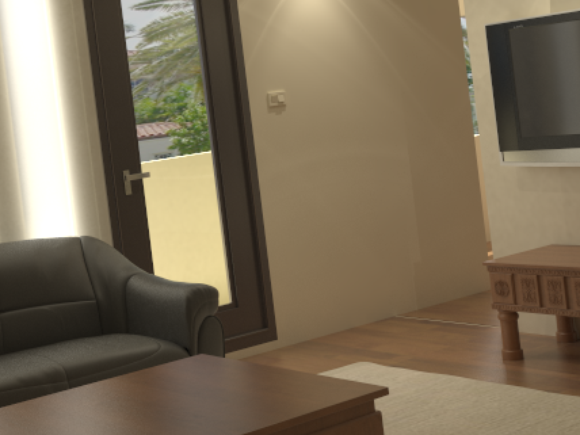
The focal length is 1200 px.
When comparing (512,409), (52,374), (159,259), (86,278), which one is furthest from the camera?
(159,259)

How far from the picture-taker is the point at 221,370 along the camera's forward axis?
4396 millimetres

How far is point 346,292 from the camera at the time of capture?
7311mm

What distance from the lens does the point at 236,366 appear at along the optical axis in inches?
175

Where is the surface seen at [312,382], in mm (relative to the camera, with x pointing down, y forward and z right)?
(549, 4072, 72)

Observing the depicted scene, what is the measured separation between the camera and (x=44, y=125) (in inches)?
236

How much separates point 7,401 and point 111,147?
1.90m

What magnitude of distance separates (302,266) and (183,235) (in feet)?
2.72

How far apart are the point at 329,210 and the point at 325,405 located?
3.52 metres

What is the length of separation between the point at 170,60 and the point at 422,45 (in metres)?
1.90

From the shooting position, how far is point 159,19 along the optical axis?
6.52m

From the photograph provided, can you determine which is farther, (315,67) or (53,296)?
(315,67)

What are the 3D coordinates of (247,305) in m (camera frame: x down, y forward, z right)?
(0.50, 6.87, -0.25)

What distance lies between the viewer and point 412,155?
7.65 meters

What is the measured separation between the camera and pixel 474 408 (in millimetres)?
5324

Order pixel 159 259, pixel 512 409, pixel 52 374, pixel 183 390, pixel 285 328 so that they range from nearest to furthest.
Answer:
pixel 183 390 → pixel 52 374 → pixel 512 409 → pixel 159 259 → pixel 285 328

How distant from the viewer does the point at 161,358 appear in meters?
5.23

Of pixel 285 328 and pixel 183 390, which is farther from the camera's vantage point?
pixel 285 328

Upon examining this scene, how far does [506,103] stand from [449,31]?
161cm

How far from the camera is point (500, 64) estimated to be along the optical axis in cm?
636

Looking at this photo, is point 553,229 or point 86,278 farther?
point 553,229

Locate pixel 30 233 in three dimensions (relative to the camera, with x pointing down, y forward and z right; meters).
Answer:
(0.08, 5.96, -1.30)

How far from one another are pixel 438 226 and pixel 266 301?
4.77 feet
